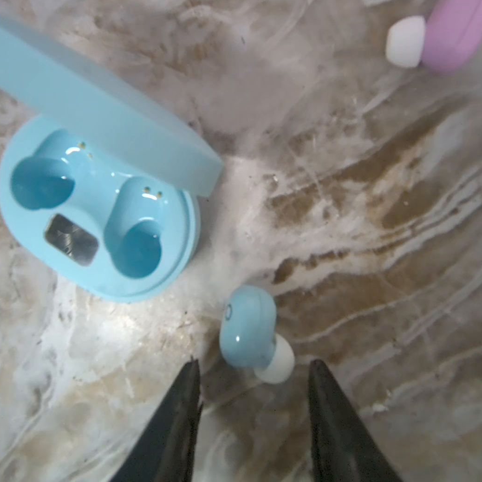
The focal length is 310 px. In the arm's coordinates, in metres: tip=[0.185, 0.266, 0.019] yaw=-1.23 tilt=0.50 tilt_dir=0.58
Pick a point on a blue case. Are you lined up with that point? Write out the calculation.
Blue case: at (100, 223)
Where the gripper would land: (251, 373)
Error right in the picture ≈ -0.039 m
Error up in the picture ≈ 0.045 m
Picture right, in the arm's axes = (cos(yaw), sin(yaw)) = (cos(-1.23), sin(-1.23)) = (0.334, -0.942)
Picture up, in the arm's axes = (-sin(yaw), cos(yaw)) = (0.942, 0.334)
Move = error right × picture right + error up × picture up = -0.039 × (0.334, -0.942) + 0.045 × (0.942, 0.334) = (0.029, 0.052) m
Goal = tip + move = (0.185, 0.266) + (0.029, 0.052) = (0.214, 0.318) m
Distance to move = √(0.029² + 0.052²) = 0.060 m
Lined up (within 0.02 m)? 0.060 ≥ 0.02, so no
